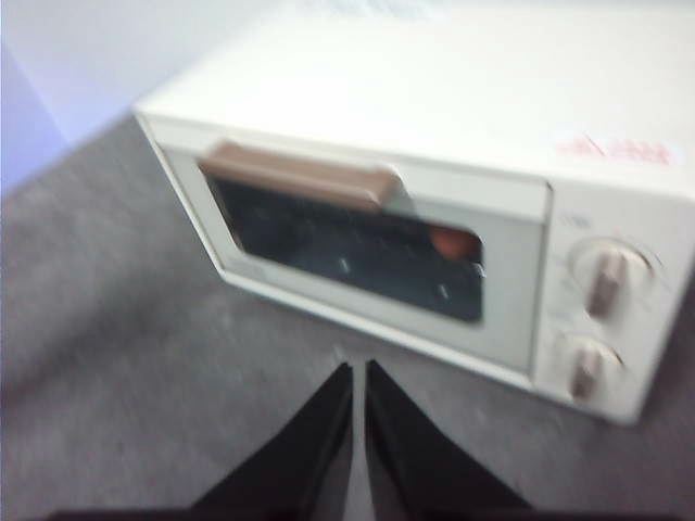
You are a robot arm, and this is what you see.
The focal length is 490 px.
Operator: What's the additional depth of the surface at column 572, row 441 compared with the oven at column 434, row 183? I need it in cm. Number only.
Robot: 7.3
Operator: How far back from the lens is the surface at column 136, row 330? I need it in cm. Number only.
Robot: 48.4
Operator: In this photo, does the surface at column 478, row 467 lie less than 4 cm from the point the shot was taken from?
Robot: No.
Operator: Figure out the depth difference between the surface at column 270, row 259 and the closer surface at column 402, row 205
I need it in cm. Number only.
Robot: 14.3
